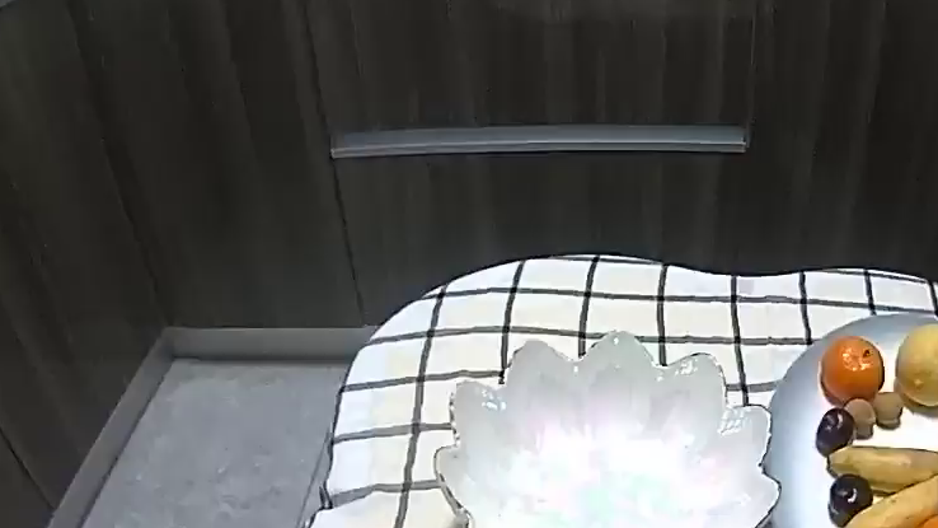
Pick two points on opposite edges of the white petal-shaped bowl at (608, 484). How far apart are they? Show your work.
Real size ≈ 18.7 cm
Edge pixels: (447, 493), (765, 450)
Apparent size = √((765 − 447)² + (493 − 450)²) = 321 px
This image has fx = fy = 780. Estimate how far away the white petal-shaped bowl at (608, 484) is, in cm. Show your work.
Distance = focal length × real size ÷ apparent size = 780 × 18.7 ÷ 321 = 45.4 cm
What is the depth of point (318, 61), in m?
1.000
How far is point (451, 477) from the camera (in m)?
0.426
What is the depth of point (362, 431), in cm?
53.8
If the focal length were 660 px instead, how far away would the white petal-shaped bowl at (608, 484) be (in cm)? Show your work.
Distance = focal length × real size ÷ apparent size = 660 × 18.7 ÷ 321 = 38.4 cm
